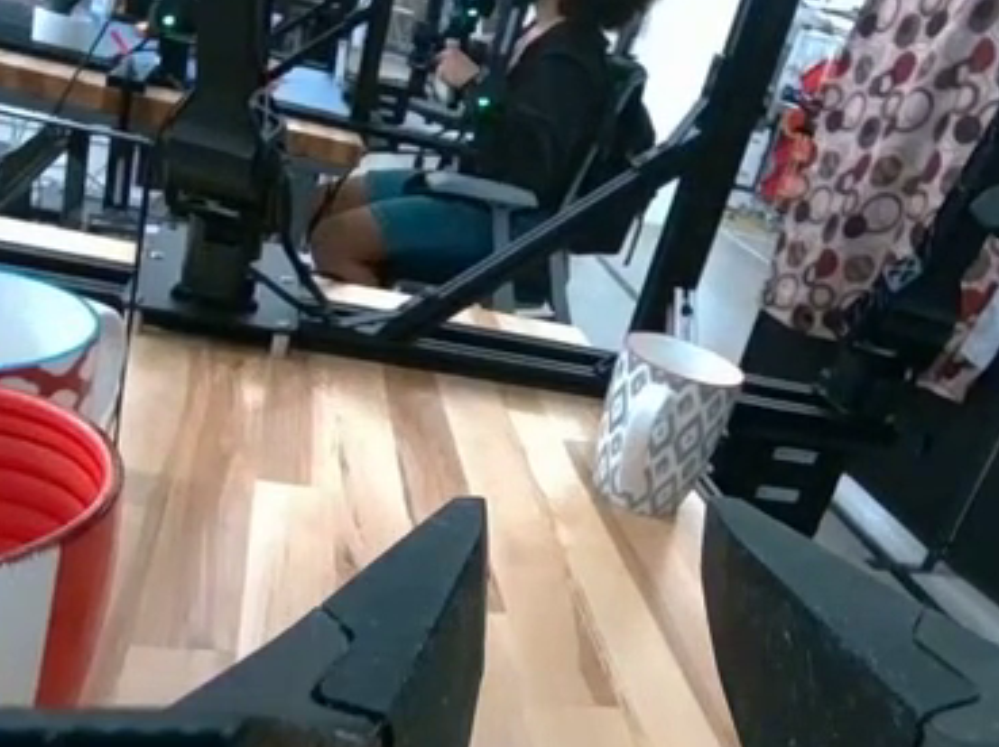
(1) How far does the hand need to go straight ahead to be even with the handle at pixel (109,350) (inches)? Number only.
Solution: 7.5
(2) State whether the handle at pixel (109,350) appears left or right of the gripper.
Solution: left
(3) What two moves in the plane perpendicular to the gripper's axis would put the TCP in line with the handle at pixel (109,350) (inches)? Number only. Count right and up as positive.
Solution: (-6.1, -1.4)
